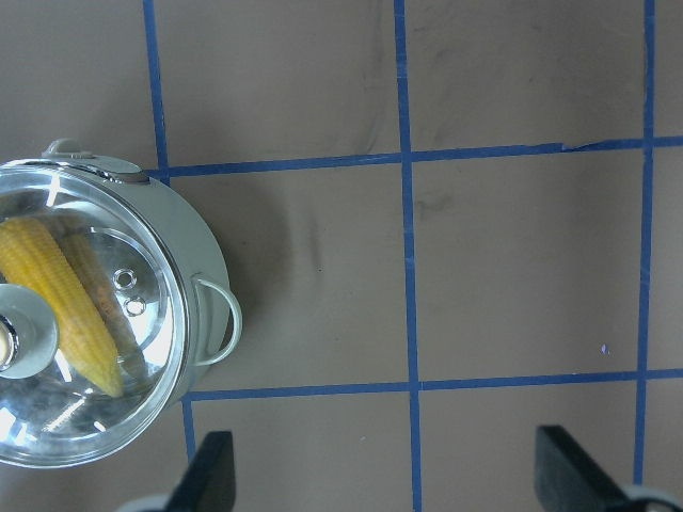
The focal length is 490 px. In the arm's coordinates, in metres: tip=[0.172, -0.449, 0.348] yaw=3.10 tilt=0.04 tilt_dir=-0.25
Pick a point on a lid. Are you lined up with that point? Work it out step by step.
Lid: at (93, 322)
Where the gripper would land: (369, 284)
Gap right in the picture ≈ -0.241 m
Gap up in the picture ≈ -0.019 m
Picture right, in the arm's axes = (cos(yaw), sin(yaw)) = (cos(3.10), sin(3.10)) = (-0.999, 0.042)
Picture up, in the arm's axes = (-sin(yaw), cos(yaw)) = (-0.042, -0.999)
Move = gap right × picture right + gap up × picture up = -0.241 × (-0.999, 0.042) + (-0.019) × (-0.042, -0.999) = (0.242, 0.009) m
Target = tip + move = (0.172, -0.449) + (0.242, 0.009) = (0.414, -0.440) m
Length of the move = √(0.242² + 0.009²) = 0.242 m
Lined up (within 0.02 m)? 0.242 ≥ 0.02, so no
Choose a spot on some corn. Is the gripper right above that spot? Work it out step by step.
Corn: at (34, 264)
Where the gripper would land: (369, 284)
Gap right in the picture ≈ -0.284 m
Gap up in the picture ≈ 0.034 m
Picture right, in the arm's axes = (cos(yaw), sin(yaw)) = (cos(3.10), sin(3.10)) = (-0.999, 0.042)
Picture up, in the arm's axes = (-sin(yaw), cos(yaw)) = (-0.042, -0.999)
Move = gap right × picture right + gap up × picture up = -0.284 × (-0.999, 0.042) + 0.034 × (-0.042, -0.999) = (0.282, -0.046) m
Target = tip + move = (0.172, -0.449) + (0.282, -0.046) = (0.454, -0.495) m
Length of the move = √(0.282² + (-0.046)²) = 0.286 m
Lined up (within 0.02 m)? 0.286 ≥ 0.02, so no
